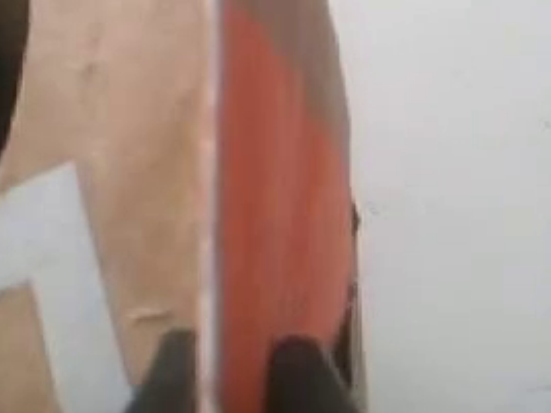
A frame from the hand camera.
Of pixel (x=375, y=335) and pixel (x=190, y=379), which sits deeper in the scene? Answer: Farther: pixel (x=375, y=335)
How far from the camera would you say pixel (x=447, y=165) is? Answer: About 48.7 centimetres from the camera.
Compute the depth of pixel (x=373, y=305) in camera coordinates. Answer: The camera is 45.1 centimetres from pixel (x=373, y=305).
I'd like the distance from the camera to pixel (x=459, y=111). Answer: It's roughly 50.0 centimetres from the lens.
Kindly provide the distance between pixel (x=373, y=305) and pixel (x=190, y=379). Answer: Somewhere around 35.3 centimetres.
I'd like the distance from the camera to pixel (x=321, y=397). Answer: Around 10.1 centimetres.
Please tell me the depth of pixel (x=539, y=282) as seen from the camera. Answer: Roughly 46.8 centimetres from the viewpoint.
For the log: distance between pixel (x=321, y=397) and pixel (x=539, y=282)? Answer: The distance is about 38.5 centimetres.
